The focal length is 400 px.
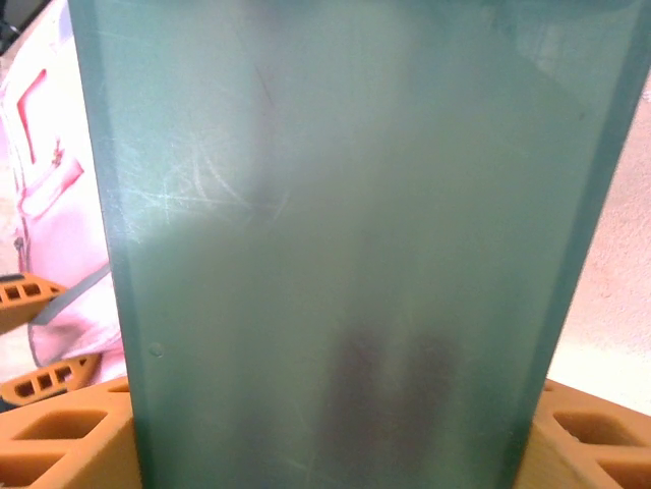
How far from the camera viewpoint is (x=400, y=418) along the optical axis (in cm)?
6.5

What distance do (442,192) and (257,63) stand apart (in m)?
0.030

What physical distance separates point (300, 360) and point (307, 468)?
0.021 metres

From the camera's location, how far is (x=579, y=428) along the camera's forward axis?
0.067m

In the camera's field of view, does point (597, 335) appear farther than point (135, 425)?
Yes

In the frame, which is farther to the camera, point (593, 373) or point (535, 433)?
point (593, 373)

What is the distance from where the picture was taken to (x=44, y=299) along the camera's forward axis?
0.946ft

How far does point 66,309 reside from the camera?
0.952ft

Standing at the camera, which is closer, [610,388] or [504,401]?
[504,401]

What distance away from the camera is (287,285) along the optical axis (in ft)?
0.197

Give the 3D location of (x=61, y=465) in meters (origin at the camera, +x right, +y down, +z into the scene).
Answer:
(-0.038, 0.031, 0.056)

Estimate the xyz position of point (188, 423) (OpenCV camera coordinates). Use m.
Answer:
(-0.023, 0.030, 0.066)

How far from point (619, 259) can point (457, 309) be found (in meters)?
0.150

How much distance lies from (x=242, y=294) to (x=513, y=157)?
43mm

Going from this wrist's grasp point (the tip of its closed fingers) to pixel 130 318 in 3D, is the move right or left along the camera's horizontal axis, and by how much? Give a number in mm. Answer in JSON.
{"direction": "left", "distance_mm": 32}

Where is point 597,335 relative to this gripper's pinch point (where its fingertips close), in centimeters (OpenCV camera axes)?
(11.6, 0.4, 7.7)

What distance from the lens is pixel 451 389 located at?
62 mm

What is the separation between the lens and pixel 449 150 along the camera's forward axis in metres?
0.054

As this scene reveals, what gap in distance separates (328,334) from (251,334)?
0.039 ft

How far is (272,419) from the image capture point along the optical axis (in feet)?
0.216

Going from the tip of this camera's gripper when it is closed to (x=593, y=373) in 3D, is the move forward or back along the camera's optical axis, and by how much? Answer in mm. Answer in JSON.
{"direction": "forward", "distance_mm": 77}

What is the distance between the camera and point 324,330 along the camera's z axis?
6.2 cm

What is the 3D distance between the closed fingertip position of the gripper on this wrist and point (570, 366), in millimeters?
137

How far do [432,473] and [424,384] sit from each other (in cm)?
1.7

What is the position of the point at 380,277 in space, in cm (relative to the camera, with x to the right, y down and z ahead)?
(0.8, 0.5, 5.9)
